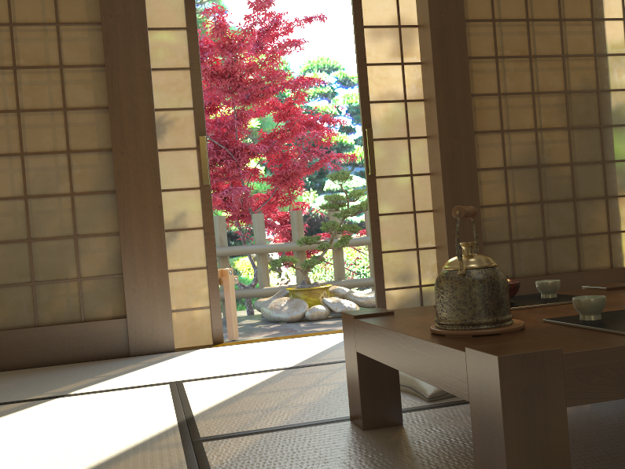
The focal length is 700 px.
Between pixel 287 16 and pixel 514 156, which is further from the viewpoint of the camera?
pixel 287 16

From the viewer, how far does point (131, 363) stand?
3.77 metres

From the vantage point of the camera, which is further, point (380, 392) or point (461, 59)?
point (461, 59)

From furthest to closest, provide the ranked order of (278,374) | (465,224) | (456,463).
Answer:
(465,224) → (278,374) → (456,463)

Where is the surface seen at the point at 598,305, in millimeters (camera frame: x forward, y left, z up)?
(1598, -654, -164)

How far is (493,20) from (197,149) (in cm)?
218

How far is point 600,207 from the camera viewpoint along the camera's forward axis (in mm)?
4923

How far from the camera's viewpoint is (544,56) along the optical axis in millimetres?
4841

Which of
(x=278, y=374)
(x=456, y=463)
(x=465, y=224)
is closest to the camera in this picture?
(x=456, y=463)

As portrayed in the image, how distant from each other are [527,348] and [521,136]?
375 cm

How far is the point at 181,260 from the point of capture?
170 inches

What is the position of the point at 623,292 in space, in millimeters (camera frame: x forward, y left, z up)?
(2205, -980, -184)

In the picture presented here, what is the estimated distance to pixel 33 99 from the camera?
404cm

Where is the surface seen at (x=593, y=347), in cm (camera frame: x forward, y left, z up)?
(131, -53, -21)

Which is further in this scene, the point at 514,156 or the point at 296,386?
the point at 514,156

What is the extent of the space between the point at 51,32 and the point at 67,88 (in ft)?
1.10

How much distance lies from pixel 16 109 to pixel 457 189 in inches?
108

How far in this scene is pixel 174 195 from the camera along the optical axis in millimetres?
4328

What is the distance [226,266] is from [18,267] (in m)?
3.08

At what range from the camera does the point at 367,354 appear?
1.98 meters

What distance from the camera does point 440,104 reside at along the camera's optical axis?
455cm

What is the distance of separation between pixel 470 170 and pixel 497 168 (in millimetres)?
257

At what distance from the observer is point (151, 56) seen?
14.2 feet
